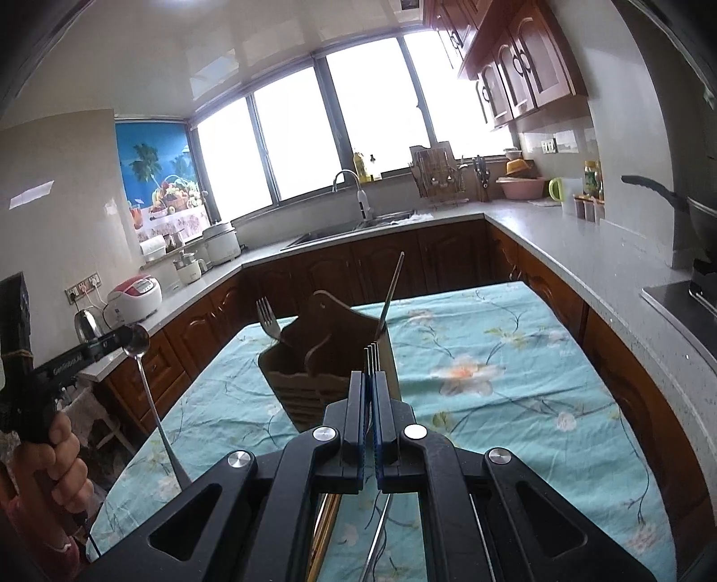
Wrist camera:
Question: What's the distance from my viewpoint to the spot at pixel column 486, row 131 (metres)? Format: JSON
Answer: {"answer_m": 1.46}

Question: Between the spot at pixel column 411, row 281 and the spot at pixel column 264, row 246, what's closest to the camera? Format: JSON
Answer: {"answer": "spot at pixel column 411, row 281"}

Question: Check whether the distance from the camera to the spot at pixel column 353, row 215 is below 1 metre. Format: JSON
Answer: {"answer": false}

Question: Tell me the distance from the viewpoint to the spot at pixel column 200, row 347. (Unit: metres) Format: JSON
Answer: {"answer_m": 1.16}

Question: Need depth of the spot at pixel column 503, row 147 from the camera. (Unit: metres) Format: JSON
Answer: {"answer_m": 1.48}

